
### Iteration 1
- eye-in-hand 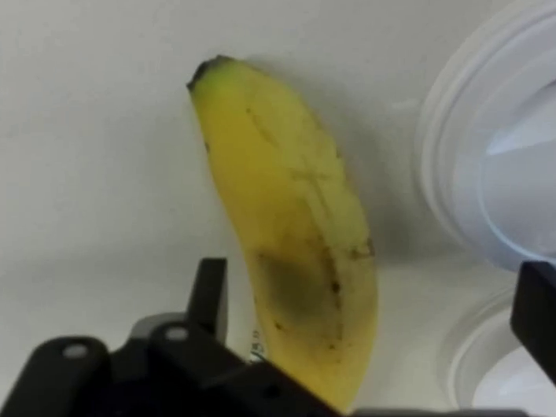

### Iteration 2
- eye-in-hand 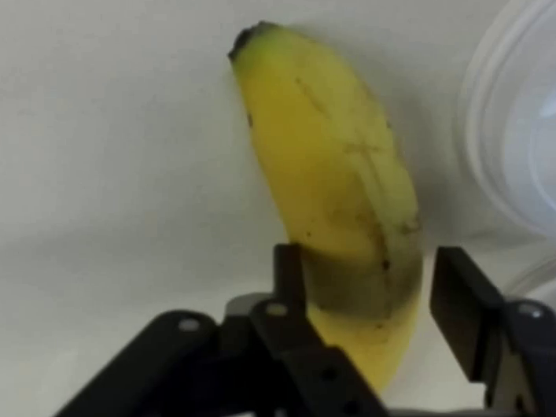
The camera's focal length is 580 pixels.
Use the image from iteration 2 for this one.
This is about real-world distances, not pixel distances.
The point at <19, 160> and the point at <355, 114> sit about 10.9cm from each other.
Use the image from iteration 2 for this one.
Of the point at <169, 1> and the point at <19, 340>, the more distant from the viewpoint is the point at <19, 340>.
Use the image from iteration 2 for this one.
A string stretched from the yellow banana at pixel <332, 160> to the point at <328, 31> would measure 3.5cm.
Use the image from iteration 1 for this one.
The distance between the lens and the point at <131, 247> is 20.1cm.
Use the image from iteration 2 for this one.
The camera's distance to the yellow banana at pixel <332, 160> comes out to 14.6cm.
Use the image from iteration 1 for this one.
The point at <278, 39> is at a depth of 15.9cm.
